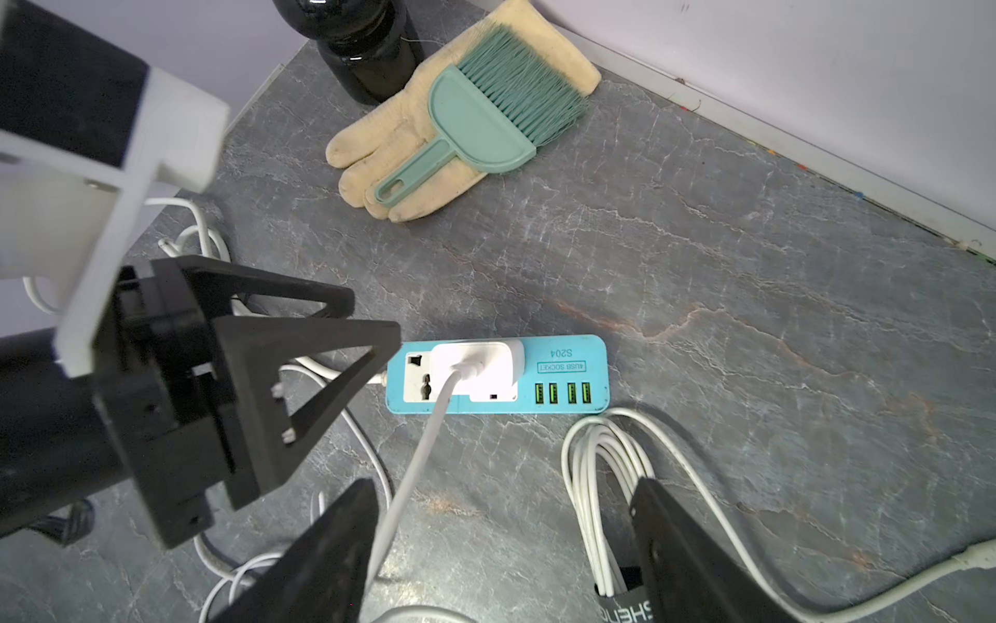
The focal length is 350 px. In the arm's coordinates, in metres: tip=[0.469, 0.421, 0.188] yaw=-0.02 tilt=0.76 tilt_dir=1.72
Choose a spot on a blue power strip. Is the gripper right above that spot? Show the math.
Blue power strip: pixel (562, 383)
Going straight down, the gripper lands at: (535, 449)
Gap right in the image ≈ 0.020 m
Gap up in the image ≈ 0.041 m
Image right, in the arm's axes = (cos(yaw), sin(yaw)) = (cos(-0.02), sin(-0.02)) = (1.000, -0.020)
Image up, in the arm's axes = (-sin(yaw), cos(yaw)) = (0.020, 1.000)
Move = gap right × image right + gap up × image up = 0.020 × (1.000, -0.020) + 0.041 × (0.020, 1.000) = (0.021, 0.041) m
Target = tip + move = (0.469, 0.421) + (0.021, 0.041) = (0.490, 0.462) m
Length of the move = √(0.021² + 0.041²) = 0.046 m
Lined up (within 0.02 m)? 0.046 ≥ 0.02, so no
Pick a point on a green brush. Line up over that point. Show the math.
Green brush: pixel (503, 102)
Going straight down, the gripper lands at: (535, 449)
Gap right in the image ≈ -0.019 m
Gap up in the image ≈ 0.266 m
Image right, in the arm's axes = (cos(yaw), sin(yaw)) = (cos(-0.02), sin(-0.02)) = (1.000, -0.020)
Image up, in the arm's axes = (-sin(yaw), cos(yaw)) = (0.020, 1.000)
Move = gap right × image right + gap up × image up = -0.019 × (1.000, -0.020) + 0.266 × (0.020, 1.000) = (-0.014, 0.266) m
Target = tip + move = (0.469, 0.421) + (-0.014, 0.266) = (0.455, 0.687) m
Length of the move = √((-0.014)² + 0.266²) = 0.266 m
Lined up already (within 0.02 m)? 0.266 ≥ 0.02, so no
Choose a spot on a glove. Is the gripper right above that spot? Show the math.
Glove: pixel (371, 148)
Going straight down, the gripper lands at: (535, 449)
Gap right in the image ≈ -0.149 m
Gap up in the image ≈ 0.250 m
Image right, in the arm's axes = (cos(yaw), sin(yaw)) = (cos(-0.02), sin(-0.02)) = (1.000, -0.020)
Image up, in the arm's axes = (-sin(yaw), cos(yaw)) = (0.020, 1.000)
Move = gap right × image right + gap up × image up = -0.149 × (1.000, -0.020) + 0.250 × (0.020, 1.000) = (-0.144, 0.253) m
Target = tip + move = (0.469, 0.421) + (-0.144, 0.253) = (0.325, 0.674) m
Length of the move = √((-0.144)² + 0.253²) = 0.291 m
Lined up (within 0.02 m)? 0.291 ≥ 0.02, so no
